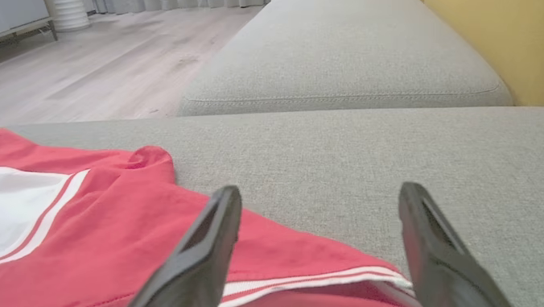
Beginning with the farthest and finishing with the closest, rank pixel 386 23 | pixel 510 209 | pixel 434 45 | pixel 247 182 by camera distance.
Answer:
pixel 386 23
pixel 434 45
pixel 247 182
pixel 510 209

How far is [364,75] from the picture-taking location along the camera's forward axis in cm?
62.3

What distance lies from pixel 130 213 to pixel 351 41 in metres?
0.60

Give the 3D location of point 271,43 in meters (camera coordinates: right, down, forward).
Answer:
(0.001, -0.213, 0.784)

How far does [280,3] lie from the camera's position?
51.59 inches

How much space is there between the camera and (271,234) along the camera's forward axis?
22.3 cm

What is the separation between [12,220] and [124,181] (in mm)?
81

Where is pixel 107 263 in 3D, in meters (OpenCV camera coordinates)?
(-0.084, 0.057, 0.211)

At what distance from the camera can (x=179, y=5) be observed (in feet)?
12.46

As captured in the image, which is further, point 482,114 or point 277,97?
point 277,97

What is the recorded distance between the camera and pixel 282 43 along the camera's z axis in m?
0.78

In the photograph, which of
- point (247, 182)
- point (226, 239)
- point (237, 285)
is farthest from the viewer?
point (247, 182)

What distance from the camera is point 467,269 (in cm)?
7.2

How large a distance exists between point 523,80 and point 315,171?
18.90 inches

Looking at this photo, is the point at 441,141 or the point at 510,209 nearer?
the point at 510,209

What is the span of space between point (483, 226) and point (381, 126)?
17.2cm

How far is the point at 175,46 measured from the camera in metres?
2.50

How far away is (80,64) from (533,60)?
231.8 cm

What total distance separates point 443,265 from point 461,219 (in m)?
0.20

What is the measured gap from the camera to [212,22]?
3.17 meters

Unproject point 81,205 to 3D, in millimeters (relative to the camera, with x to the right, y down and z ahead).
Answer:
(-122, 34, 269)

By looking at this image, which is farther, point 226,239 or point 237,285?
point 237,285

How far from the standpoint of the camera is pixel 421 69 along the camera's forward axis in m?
0.61
